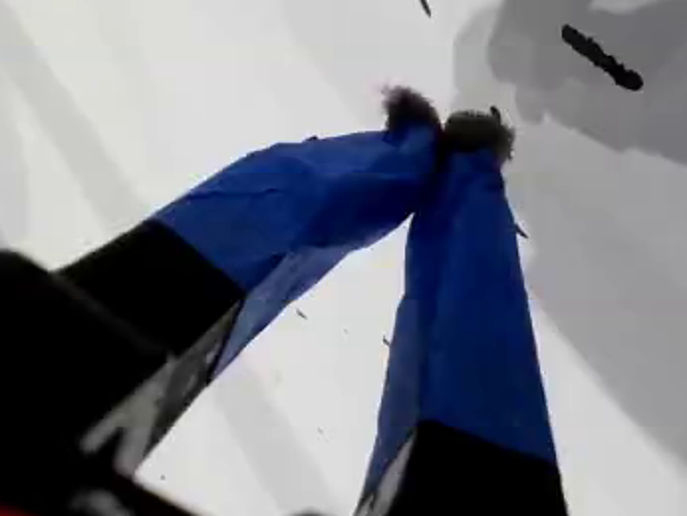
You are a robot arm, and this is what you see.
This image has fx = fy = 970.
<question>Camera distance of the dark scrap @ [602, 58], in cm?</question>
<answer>approx. 16.5 centimetres</answer>
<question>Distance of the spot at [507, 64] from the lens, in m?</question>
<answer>approx. 0.184 metres</answer>
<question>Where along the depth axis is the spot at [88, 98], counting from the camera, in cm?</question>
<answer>approx. 34.2 centimetres</answer>
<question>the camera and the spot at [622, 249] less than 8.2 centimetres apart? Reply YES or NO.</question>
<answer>NO</answer>
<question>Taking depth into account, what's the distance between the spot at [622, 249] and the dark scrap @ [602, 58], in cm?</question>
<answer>approx. 3.5 centimetres</answer>
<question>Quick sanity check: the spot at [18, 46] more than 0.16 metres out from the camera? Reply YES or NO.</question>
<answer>YES</answer>
